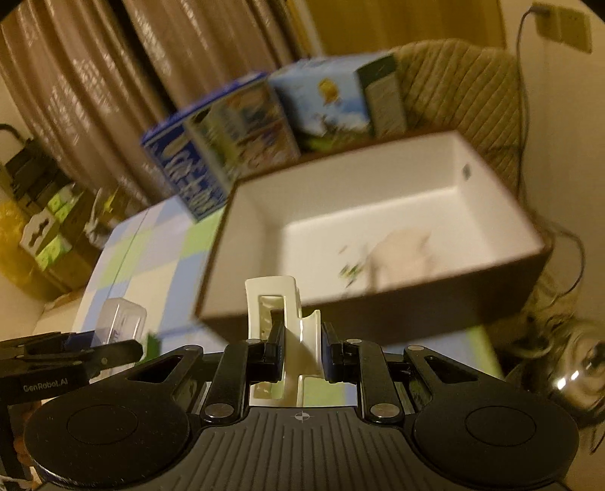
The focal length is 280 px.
Tell me how far into the scene the spot at pixel x=297, y=239 sits, measured from the camera.
Answer: 458 millimetres
Find the depth of the spot at pixel x=462, y=207.
Answer: 381 millimetres
Identify the one closer to the camera: the spot at pixel x=168, y=218 or the spot at pixel x=432, y=107.
Answer: the spot at pixel x=432, y=107
How far does the spot at pixel x=168, y=218 sit from the spot at pixel x=454, y=120?
Answer: 764 millimetres
The spot at pixel x=136, y=354 closer than the spot at pixel x=369, y=394? Reply YES or NO.
Answer: NO
What distance is there between the spot at pixel x=462, y=207 and the spot at pixel x=432, y=107?
Answer: 319 millimetres
How far away from the viewer does the spot at pixel x=454, y=120 sit?
Answer: 559 millimetres
